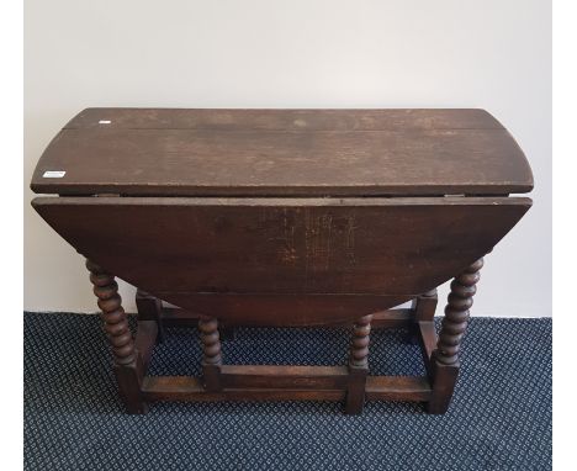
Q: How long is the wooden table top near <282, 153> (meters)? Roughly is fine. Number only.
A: 1.08
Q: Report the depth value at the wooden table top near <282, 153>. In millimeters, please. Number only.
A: 1958
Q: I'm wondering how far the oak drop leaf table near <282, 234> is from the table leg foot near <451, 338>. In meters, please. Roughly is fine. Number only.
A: 0.56
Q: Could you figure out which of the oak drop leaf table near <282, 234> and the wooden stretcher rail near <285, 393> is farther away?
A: wooden stretcher rail
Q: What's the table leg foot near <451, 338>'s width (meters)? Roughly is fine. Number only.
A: 0.06
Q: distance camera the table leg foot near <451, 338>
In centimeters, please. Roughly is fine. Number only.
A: 215
